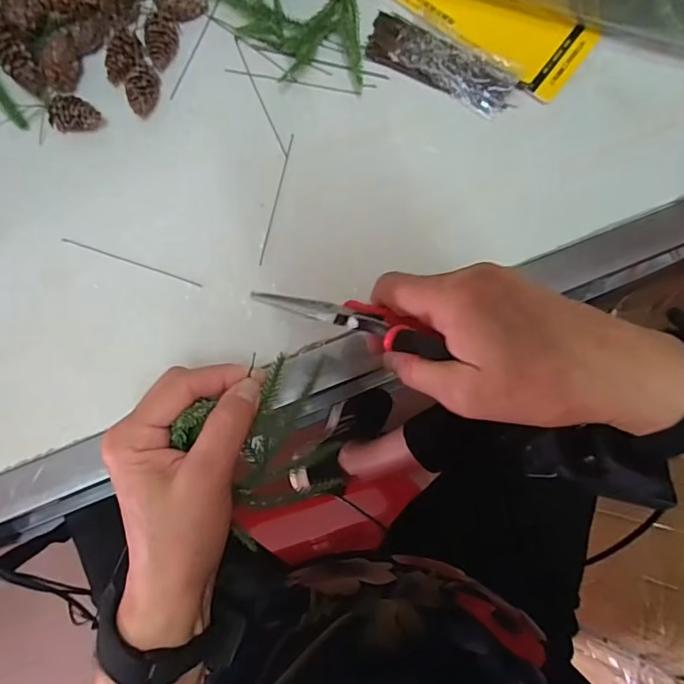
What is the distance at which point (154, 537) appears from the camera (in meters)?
0.23

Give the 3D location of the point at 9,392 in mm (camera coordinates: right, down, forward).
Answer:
(-222, 34, 325)

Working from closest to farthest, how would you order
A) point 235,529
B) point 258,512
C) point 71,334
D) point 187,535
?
1. point 187,535
2. point 235,529
3. point 71,334
4. point 258,512

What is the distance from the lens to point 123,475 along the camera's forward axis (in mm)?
237

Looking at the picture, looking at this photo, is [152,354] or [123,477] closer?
[123,477]

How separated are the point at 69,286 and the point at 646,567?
2.437ft

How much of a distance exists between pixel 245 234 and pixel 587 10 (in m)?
0.31

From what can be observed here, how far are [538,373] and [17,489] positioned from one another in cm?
31.5

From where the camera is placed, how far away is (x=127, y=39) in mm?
356

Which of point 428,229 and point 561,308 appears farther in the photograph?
point 428,229

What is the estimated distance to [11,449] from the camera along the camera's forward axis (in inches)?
12.45

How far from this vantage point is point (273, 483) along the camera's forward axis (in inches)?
33.39

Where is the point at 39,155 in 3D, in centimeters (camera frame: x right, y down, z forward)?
(-21.2, -12.9, 35.2)

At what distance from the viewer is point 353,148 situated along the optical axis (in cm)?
38.0

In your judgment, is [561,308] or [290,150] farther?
[290,150]

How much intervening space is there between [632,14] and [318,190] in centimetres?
25.9

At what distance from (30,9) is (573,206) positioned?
39.4 cm

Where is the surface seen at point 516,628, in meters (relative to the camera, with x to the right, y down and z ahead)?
(0.122, 0.202, 0.358)

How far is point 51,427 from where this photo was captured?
0.32 meters

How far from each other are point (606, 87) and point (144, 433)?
409 millimetres

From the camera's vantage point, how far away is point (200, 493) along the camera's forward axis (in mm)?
233

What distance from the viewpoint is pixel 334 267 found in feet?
1.17

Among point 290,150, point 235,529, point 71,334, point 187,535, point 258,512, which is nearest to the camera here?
point 187,535
